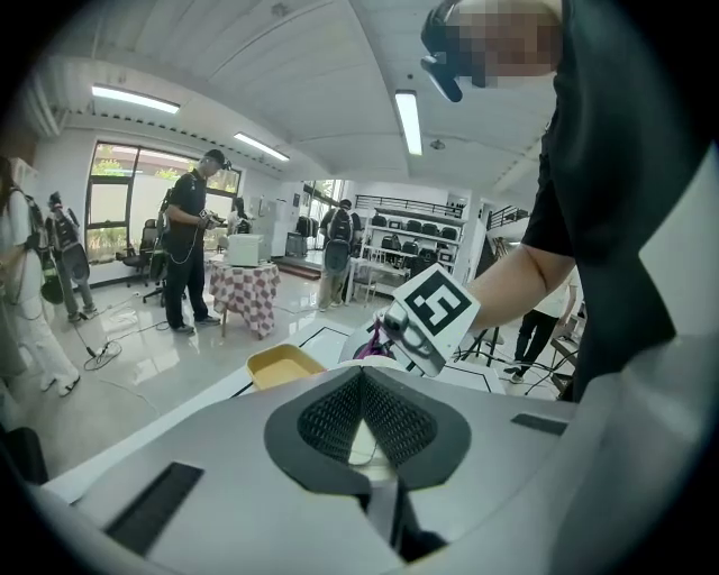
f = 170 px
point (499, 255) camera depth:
6.57 metres
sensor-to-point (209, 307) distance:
1.86 metres
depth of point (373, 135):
2.32 metres
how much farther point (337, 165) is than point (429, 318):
3.64 metres
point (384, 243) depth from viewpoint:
3.71 metres
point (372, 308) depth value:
3.12 metres
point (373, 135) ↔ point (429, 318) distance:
3.39 metres
